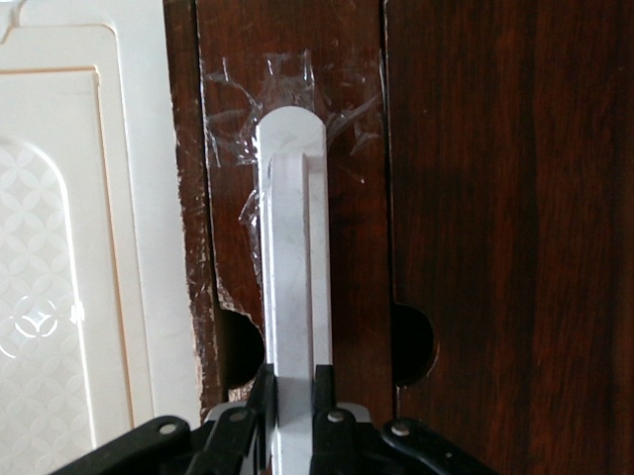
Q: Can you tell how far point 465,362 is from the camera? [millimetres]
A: 183 millimetres
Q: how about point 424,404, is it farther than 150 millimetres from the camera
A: yes
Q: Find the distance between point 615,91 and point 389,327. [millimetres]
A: 146 millimetres
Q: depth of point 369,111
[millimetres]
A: 171 millimetres
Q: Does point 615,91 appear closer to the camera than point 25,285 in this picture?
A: yes
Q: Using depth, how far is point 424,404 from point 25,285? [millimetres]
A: 212 millimetres
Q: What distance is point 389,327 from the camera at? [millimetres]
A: 181 millimetres
